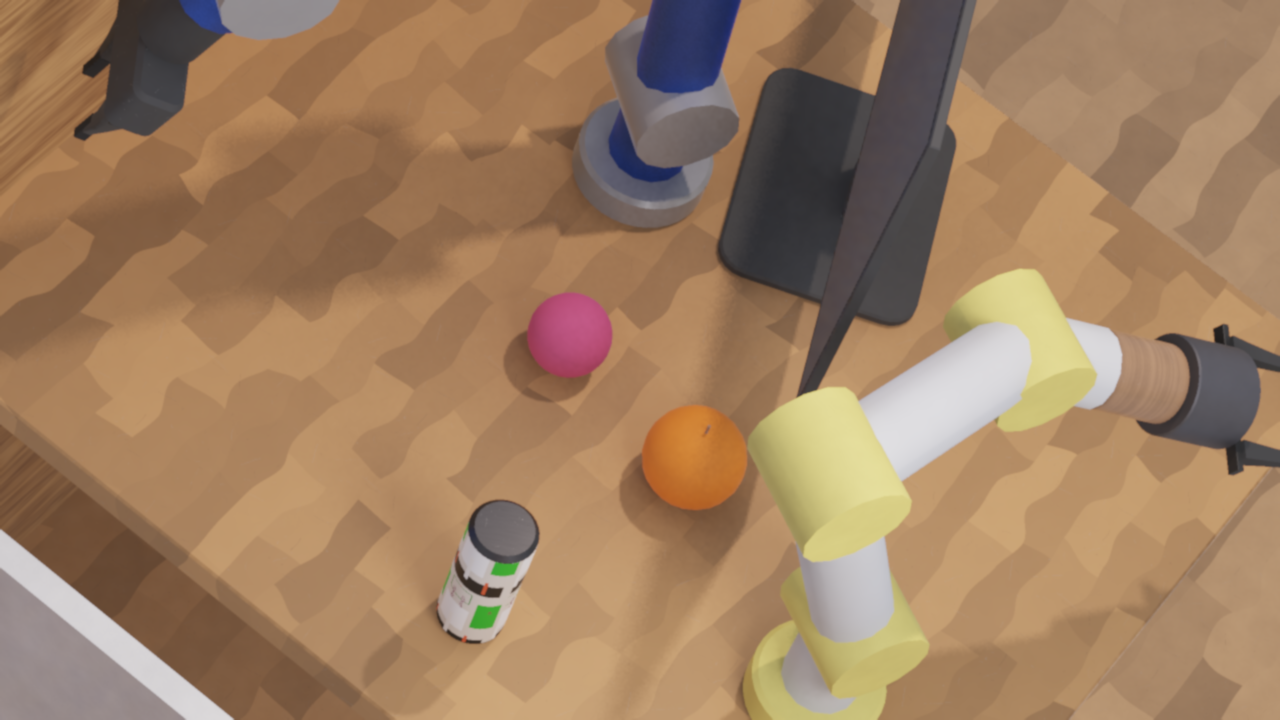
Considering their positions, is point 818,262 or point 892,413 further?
point 818,262

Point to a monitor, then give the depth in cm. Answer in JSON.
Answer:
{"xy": [851, 181], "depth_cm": 318.8}

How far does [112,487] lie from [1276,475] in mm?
1563

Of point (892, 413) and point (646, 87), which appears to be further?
point (646, 87)

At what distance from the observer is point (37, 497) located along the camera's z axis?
142.49 inches

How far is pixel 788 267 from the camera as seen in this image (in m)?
3.136

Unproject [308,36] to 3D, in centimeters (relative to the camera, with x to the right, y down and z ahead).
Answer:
(-27.1, -26.4, 316.1)

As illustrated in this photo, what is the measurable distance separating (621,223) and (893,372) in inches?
9.87

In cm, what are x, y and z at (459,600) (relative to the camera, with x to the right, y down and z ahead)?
(-13.3, 17.7, 285.1)

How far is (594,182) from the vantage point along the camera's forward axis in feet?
10.212

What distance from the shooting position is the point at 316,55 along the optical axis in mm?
3153

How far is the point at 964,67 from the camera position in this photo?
13.915 feet

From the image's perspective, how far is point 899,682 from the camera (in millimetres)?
2965

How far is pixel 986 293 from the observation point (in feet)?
9.011

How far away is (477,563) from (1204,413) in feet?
1.774

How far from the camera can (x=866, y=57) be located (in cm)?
328.4

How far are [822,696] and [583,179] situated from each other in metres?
0.504

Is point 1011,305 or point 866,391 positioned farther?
point 866,391
